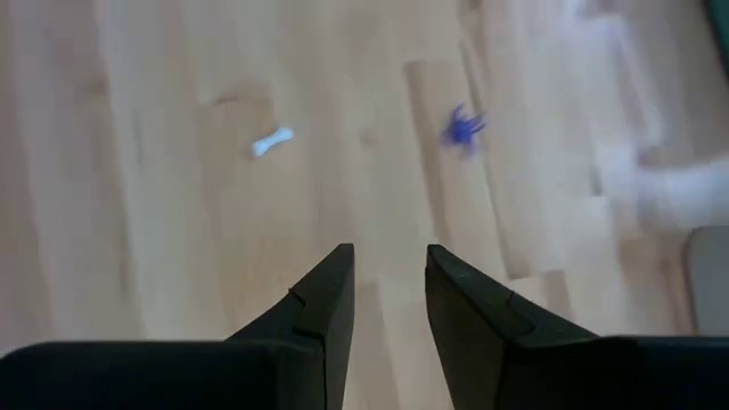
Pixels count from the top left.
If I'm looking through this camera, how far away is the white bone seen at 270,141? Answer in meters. Its depth is about 0.220 meters.
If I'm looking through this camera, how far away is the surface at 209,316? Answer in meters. Its depth is about 0.209 meters.
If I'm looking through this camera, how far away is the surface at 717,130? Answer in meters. Its depth is about 0.283 meters.
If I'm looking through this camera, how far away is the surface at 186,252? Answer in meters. Its depth is about 0.209 meters.
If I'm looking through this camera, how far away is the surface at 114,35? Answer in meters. Its depth is about 0.210 meters.
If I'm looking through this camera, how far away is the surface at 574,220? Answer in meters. Its depth is about 0.256 meters.
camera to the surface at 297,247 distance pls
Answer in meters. I'd say 0.221 meters.
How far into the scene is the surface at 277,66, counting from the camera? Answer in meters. Maybe 0.226 meters.
